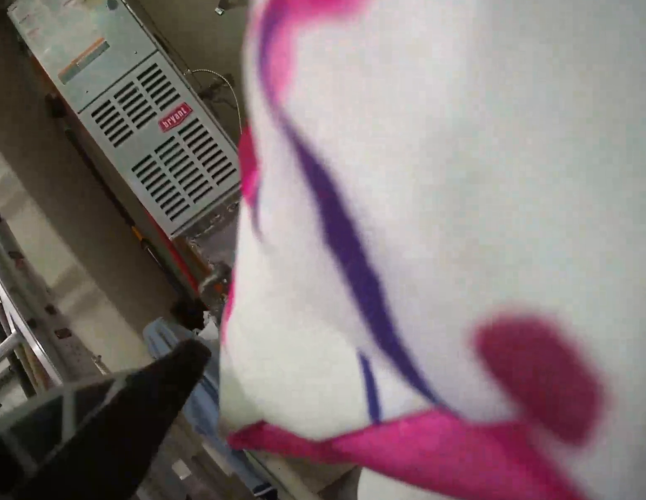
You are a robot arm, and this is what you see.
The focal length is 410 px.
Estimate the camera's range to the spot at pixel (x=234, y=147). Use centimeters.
I'd estimate 127.9 centimeters.
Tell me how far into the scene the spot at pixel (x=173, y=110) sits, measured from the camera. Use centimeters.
I'd say 125.5 centimeters.
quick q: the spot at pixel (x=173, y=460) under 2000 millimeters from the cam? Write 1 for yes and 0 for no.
1
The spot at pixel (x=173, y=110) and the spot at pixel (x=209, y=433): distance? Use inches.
Around 37.8 inches.
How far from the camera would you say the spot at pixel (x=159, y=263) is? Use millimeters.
1725 millimeters.
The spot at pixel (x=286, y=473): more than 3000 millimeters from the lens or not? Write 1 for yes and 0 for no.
0
